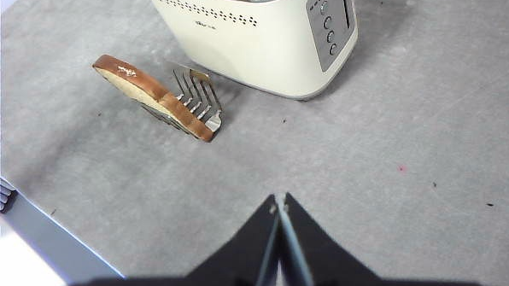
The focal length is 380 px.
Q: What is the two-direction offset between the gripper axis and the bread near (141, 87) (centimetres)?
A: 14.7 left, then 3.4 down
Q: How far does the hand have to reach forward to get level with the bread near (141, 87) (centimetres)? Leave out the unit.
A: 29.3
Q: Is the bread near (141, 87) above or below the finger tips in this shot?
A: above
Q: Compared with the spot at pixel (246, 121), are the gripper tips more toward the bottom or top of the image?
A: bottom
